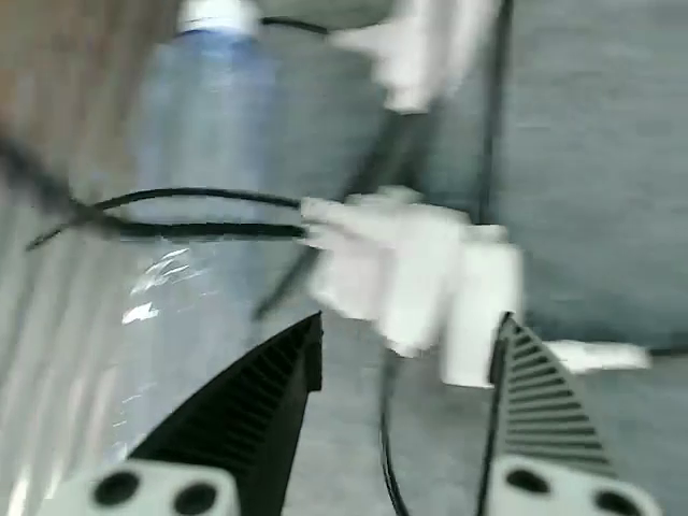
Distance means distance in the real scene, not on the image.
Compute the norm of the vector from the point at [475, 71] to the point at [628, 87].
=> 56 mm
Compute the norm of the vector from the point at [625, 491] to the point at [387, 29].
=> 181 mm
Compute the norm of the vector from the point at [214, 106] to the point at [315, 77].
=> 54 mm
How much greater is the camera distance to the point at [387, 29] than to the point at [625, 491]?
=> 128 mm
Say the depth of the point at [475, 71].
=> 195 mm
